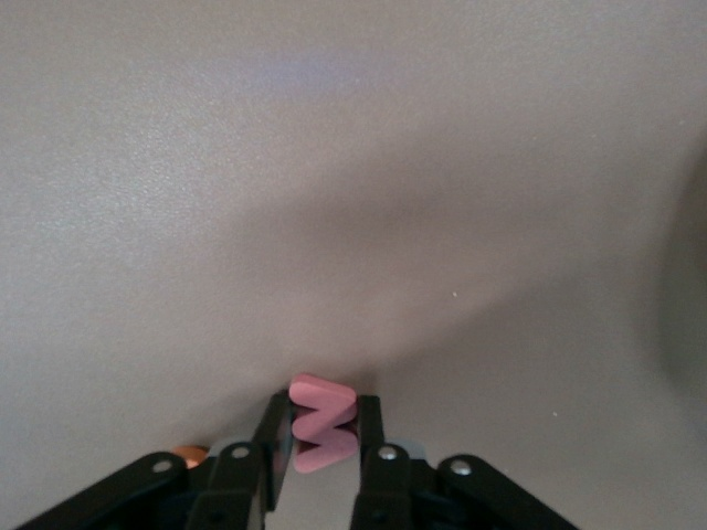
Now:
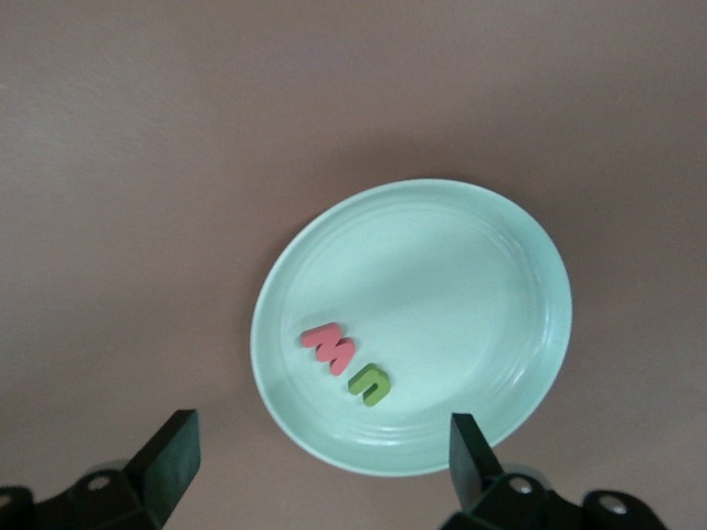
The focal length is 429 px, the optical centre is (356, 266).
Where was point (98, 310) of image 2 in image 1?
[448, 219]
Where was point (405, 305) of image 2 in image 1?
out of view
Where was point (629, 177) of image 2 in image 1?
out of view
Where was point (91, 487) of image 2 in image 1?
on the gripper
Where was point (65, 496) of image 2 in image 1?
on the gripper
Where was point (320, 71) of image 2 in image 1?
out of view
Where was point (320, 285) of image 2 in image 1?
out of view
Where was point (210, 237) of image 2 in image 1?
[640, 79]
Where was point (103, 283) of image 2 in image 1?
[461, 168]
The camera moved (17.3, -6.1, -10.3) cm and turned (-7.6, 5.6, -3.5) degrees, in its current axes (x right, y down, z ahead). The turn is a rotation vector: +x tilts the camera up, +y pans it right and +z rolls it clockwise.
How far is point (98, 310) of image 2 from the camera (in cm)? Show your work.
In image 1: (448, 219)
Lens distortion: small
With the camera's turn undone = (448, 219) rotated by (7.6, -5.6, 3.5) degrees = (411, 166)
Disparity in x = 411 − 98 = 313 px
Pixels from centre = 411 − 356 = 55 px
Depth = (focal length × move right − pixels from centre × move ahead) / disparity = (429 × 17.3 − 55 × (-10.3)) / 313 = (7421.7 − (-566.5)) / 313 = 7988.2 / 313 = 25.5 cm
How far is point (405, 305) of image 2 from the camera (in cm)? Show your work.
In image 1: out of view, so can't triangulate
Depth by eye ≈ 26.9 cm
